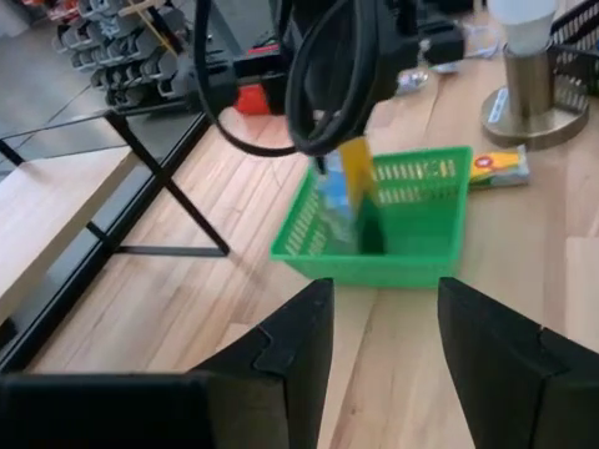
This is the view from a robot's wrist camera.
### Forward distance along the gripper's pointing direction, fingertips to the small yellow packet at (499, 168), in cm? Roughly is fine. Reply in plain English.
Along the tool axis, the small yellow packet at (499, 168) sits beyond the tool tip by 25 cm.

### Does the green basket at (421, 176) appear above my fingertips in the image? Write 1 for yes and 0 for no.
1.

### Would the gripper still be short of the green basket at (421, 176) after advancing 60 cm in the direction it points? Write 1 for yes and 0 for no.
0

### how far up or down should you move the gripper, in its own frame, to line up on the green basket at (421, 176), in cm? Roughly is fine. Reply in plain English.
The up/down move of the end effector in its own frame that lines it up with the green basket at (421, 176) is 2 cm down.

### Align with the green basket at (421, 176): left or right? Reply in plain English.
Relative to my fingers, the green basket at (421, 176) is on my right.

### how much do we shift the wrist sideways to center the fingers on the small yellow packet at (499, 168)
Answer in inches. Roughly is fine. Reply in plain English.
Measured sideways from the fingers, the position of the small yellow packet at (499, 168) is 5 in right.

